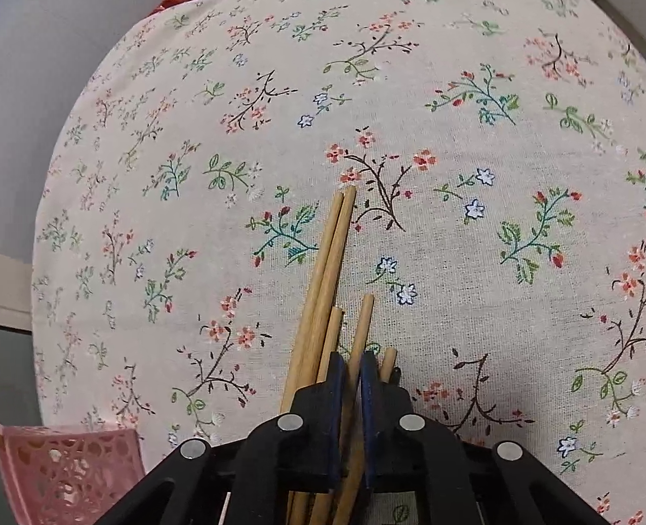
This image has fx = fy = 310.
the spot at pixel (331,451) depth estimate:
7.0 cm.
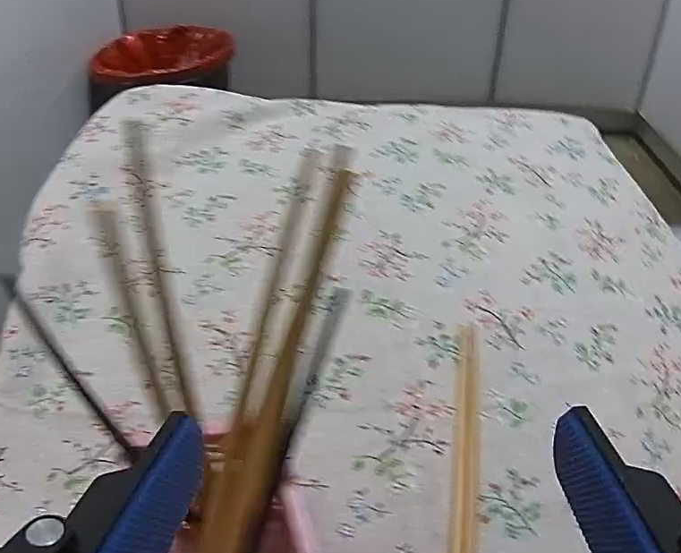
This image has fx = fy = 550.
the spot at pixel (455,439) depth estimate:
33.0 cm.
